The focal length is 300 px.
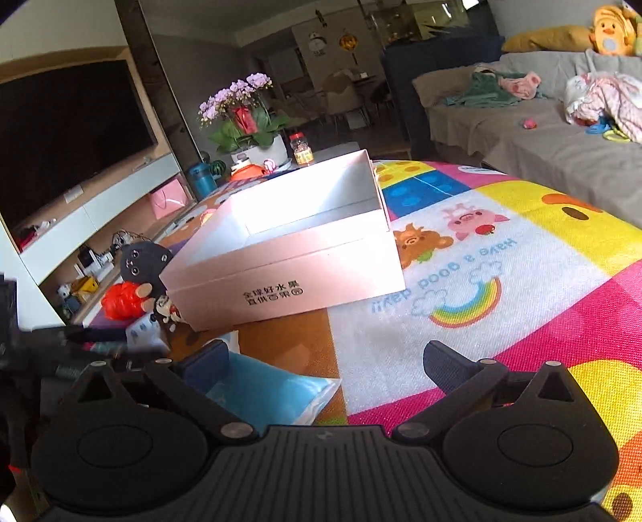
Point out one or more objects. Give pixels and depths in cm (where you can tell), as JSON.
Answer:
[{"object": "blue packet", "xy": [268, 394]}, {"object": "open white box", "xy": [288, 280], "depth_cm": 22.4}, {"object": "white carton", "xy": [142, 333]}, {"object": "red plush", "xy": [120, 300], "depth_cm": 31.6}, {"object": "colourful play mat", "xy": [501, 260], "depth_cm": 19.3}]

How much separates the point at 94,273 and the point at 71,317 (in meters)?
0.457

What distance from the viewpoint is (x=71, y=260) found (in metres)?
1.461

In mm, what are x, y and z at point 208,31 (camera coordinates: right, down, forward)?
(-1772, -3621, 3216)

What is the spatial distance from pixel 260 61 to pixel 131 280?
19.526 ft

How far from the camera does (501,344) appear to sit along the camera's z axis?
0.473 ft

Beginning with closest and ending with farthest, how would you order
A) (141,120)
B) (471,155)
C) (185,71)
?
(471,155) → (141,120) → (185,71)

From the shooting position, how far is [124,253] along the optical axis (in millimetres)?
342

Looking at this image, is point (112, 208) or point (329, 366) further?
point (112, 208)

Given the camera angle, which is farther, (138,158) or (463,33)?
(138,158)

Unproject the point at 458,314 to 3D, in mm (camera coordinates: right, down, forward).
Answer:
(85, 28, 177)

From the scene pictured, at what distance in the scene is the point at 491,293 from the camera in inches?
6.92

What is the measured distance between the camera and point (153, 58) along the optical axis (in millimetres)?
2041

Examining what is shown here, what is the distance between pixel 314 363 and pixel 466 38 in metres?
2.339

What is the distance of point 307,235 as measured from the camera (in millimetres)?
200

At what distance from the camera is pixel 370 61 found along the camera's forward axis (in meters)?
3.937

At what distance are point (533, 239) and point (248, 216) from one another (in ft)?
1.111

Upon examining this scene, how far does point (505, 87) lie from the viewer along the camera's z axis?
1.063m
